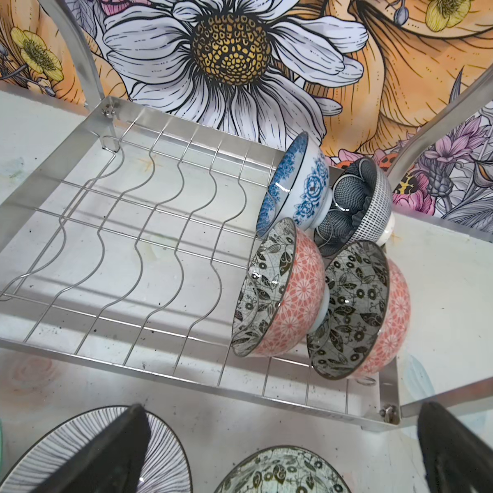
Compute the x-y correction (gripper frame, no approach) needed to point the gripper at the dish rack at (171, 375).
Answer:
You'd move 4.1 inches to the left and 4.8 inches down.
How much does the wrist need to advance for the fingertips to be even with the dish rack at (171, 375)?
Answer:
Around 5.1 inches forward.
